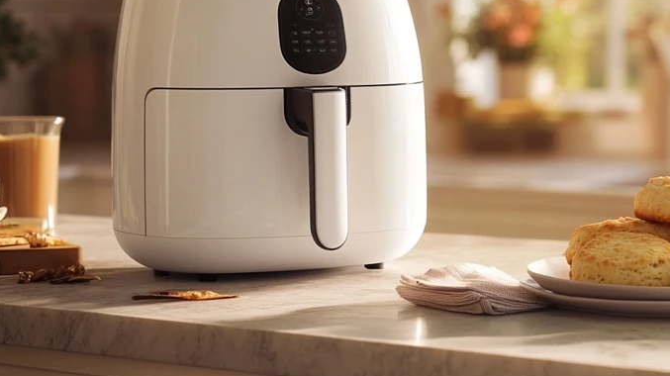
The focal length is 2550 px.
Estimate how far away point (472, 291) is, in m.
2.248
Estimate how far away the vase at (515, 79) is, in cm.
481.4
